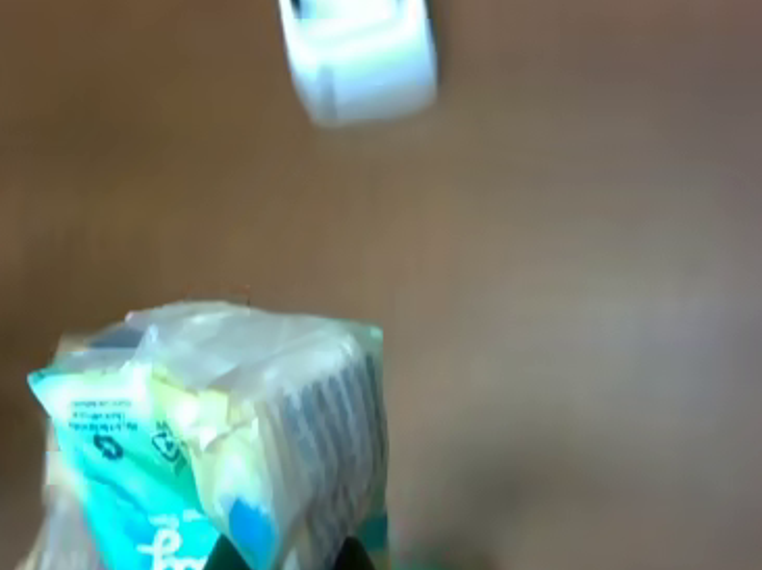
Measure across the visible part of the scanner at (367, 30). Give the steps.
Real span ≈ 9.1 cm
Edge pixels: (285, 41), (432, 22)
Span in pixels = √((432 − 285)² + (41 − 22)²) = 148 px
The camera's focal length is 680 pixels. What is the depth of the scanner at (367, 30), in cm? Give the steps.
Distance = focal length × real span ÷ span in pixels = 680 × 9.1 ÷ 148 = 41.8 cm
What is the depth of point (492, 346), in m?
0.41
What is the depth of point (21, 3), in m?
0.62
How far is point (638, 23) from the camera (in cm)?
42.3
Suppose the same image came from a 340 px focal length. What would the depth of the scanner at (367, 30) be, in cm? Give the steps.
Distance = focal length × real span ÷ span in pixels = 340 × 9.1 ÷ 148 = 20.9 cm
